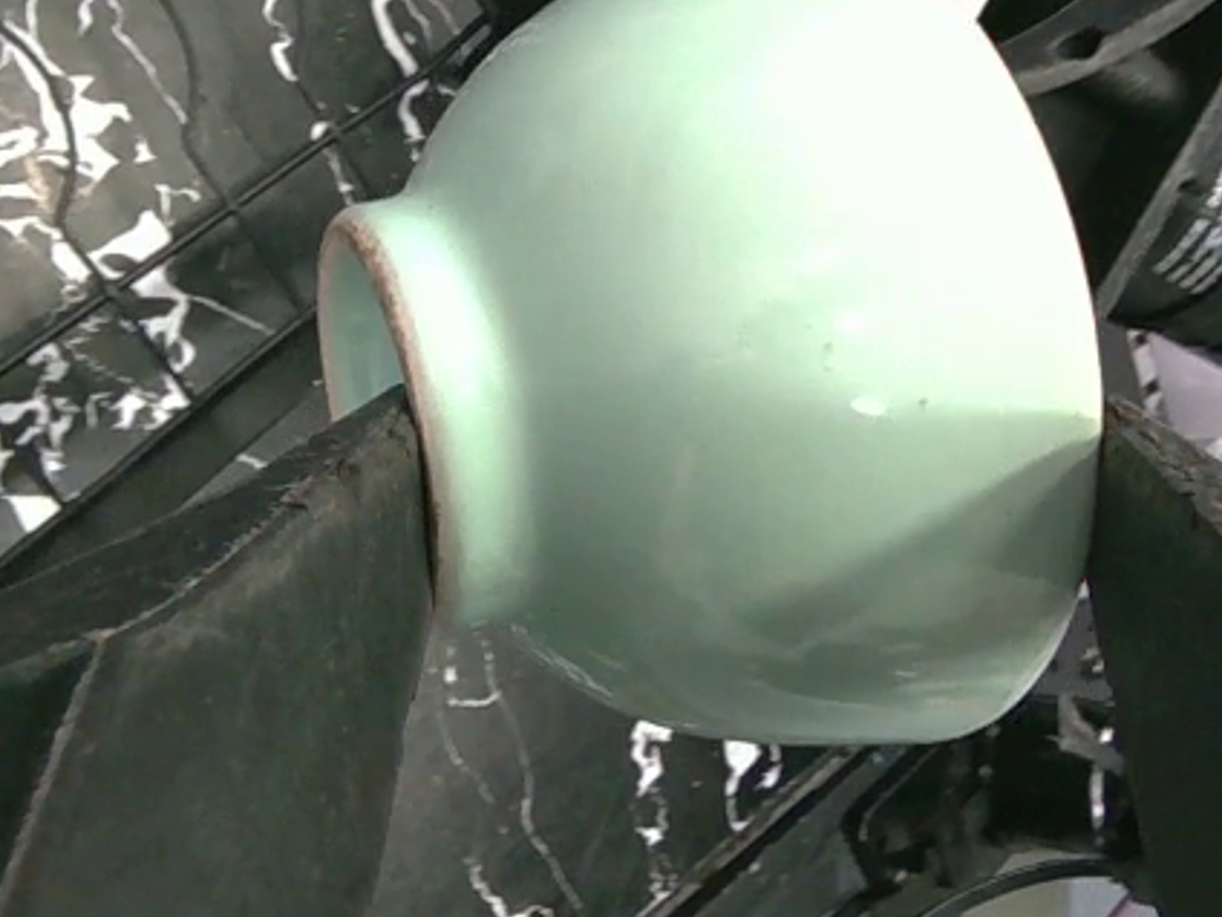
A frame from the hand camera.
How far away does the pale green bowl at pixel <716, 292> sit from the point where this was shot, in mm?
125 mm
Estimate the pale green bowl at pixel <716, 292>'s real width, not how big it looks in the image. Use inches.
3 in
